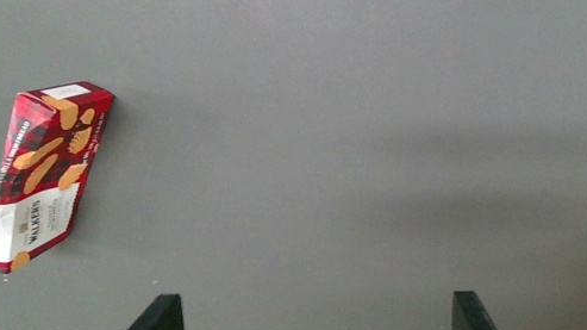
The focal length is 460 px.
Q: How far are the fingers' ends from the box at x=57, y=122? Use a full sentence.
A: The box at x=57, y=122 sits 17.0 in from the gripper's fingertips.
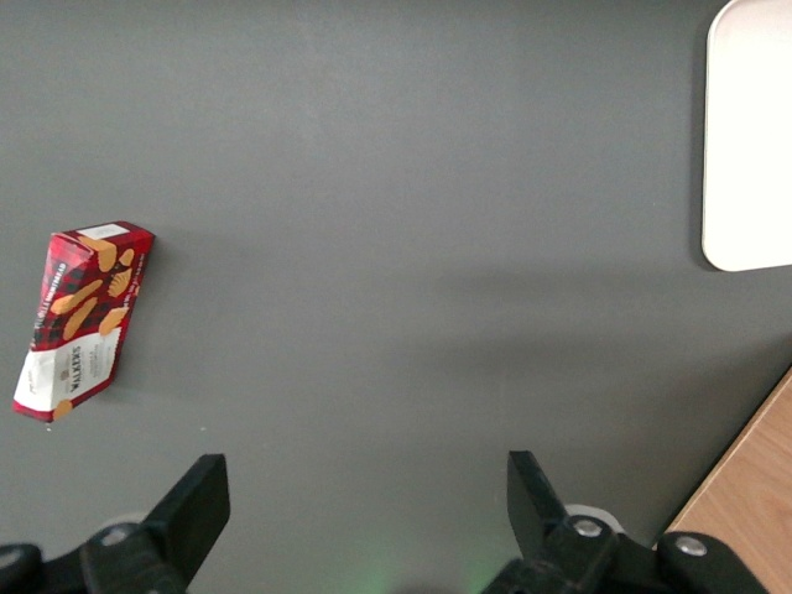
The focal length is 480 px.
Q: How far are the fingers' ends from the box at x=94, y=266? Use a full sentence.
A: The box at x=94, y=266 sits 17.0 in from the gripper's fingertips.
